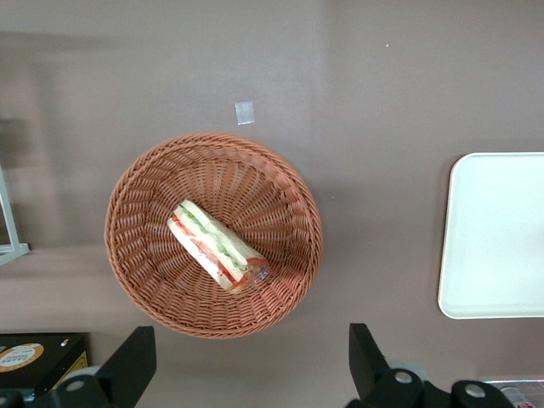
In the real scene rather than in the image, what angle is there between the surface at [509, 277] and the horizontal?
0°
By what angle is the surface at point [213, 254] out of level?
39°
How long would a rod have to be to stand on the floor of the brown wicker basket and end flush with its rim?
45 mm
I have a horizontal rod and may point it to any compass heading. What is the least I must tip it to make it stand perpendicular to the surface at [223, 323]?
28°
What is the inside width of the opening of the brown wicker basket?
276 mm
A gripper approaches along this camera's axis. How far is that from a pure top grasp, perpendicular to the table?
11°
